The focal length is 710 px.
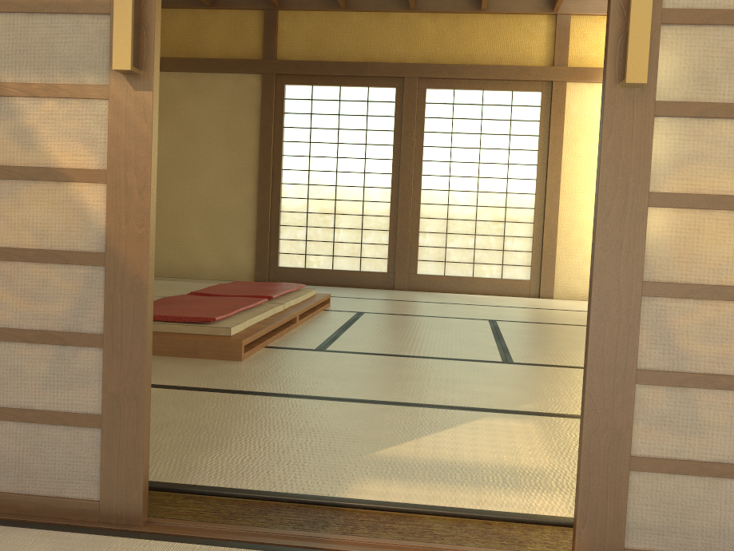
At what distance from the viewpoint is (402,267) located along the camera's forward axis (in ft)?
24.5

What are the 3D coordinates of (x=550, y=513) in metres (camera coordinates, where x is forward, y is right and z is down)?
(1.74, 0.45, 0.59)

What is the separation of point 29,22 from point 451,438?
1670 millimetres

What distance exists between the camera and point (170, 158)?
25.5 ft

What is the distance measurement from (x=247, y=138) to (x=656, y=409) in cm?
670

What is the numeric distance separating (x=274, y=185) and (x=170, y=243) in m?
1.33

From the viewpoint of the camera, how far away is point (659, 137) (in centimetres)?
140

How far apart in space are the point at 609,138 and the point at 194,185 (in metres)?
6.80

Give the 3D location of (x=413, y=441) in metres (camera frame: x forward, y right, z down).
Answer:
(2.27, 0.15, 0.53)

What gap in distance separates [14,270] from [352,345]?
2.54 meters

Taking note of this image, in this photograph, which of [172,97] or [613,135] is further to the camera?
[172,97]

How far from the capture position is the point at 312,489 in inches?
72.5

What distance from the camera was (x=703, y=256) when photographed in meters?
1.41

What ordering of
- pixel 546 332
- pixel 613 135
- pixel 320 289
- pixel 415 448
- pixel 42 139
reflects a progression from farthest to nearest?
pixel 320 289, pixel 546 332, pixel 415 448, pixel 42 139, pixel 613 135

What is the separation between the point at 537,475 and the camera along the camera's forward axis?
201cm

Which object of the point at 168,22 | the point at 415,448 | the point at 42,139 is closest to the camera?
the point at 42,139

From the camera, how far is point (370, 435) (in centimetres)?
232

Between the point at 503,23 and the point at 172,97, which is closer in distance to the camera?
the point at 503,23

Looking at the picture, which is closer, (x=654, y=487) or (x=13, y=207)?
(x=654, y=487)

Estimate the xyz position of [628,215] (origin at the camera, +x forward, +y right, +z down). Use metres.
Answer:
(1.41, 0.53, -0.12)

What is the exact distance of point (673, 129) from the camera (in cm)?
140

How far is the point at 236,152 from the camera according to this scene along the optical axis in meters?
7.66

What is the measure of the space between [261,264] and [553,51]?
3.76 m
